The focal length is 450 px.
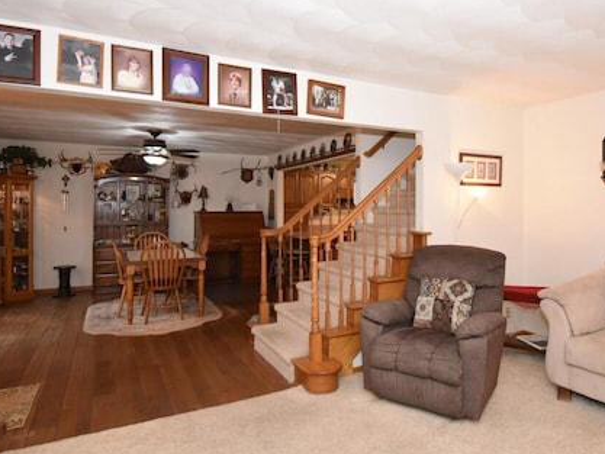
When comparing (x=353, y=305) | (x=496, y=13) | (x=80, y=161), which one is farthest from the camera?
(x=80, y=161)

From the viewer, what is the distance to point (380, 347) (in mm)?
3135

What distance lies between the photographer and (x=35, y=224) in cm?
801

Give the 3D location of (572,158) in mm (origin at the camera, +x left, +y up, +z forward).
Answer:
(-2728, 690, 4293)

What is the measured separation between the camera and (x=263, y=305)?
4.91 metres

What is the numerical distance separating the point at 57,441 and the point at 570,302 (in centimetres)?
347

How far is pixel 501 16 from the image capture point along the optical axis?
8.29 feet

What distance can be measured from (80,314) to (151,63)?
433cm

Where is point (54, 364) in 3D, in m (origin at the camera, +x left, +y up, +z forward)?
(2.19, -1.23, 4.37)

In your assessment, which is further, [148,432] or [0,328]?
[0,328]

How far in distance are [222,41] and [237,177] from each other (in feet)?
20.7

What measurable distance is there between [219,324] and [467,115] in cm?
371

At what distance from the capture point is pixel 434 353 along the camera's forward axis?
2.91 meters

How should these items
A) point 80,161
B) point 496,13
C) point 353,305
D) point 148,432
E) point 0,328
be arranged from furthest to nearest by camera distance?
1. point 80,161
2. point 0,328
3. point 353,305
4. point 148,432
5. point 496,13

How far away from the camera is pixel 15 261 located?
24.5 ft

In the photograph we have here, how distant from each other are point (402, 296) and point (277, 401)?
140 cm

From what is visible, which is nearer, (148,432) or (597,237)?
(148,432)

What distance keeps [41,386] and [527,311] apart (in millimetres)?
4205

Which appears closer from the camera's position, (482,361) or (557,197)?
(482,361)

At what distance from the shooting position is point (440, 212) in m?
4.32

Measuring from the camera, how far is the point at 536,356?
13.3ft

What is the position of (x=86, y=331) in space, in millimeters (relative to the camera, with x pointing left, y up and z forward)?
(2415, -1181, 5479)

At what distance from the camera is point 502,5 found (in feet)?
7.81
